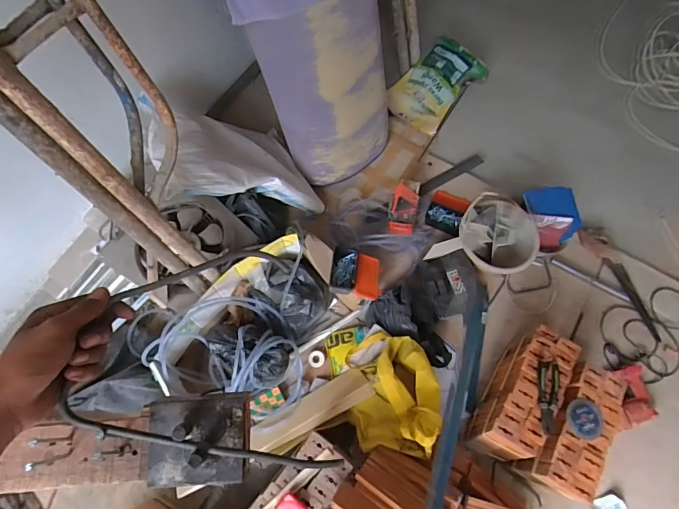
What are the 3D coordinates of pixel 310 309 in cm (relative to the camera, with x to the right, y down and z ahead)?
(-8.5, 16.3, 124.2)

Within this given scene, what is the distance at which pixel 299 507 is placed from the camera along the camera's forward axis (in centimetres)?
98.9

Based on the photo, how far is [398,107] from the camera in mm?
1772

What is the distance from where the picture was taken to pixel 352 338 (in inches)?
53.59

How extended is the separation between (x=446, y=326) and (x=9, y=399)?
1248 mm

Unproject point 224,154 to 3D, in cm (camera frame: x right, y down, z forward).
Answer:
(-35.2, -30.7, 128.8)

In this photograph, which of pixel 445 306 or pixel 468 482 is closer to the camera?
pixel 468 482

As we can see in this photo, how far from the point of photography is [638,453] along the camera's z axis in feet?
4.129

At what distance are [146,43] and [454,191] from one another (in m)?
1.126

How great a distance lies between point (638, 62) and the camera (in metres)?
1.840

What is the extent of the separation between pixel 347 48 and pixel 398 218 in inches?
21.67

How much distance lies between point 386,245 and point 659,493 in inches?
42.94

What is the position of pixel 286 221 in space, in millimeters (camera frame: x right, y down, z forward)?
(-181, -112, 1451)

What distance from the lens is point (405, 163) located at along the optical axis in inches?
64.13

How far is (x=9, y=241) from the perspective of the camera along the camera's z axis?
1170 millimetres

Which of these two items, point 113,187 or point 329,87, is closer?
point 113,187

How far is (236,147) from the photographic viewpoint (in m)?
1.343

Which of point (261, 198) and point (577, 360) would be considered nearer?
point (577, 360)

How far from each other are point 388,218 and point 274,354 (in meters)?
0.641

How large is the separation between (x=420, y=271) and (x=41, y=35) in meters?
1.135

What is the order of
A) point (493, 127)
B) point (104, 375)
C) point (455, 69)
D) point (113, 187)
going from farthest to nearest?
point (493, 127) → point (455, 69) → point (104, 375) → point (113, 187)

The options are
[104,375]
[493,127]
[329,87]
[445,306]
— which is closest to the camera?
[104,375]

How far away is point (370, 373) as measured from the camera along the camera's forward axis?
4.182ft
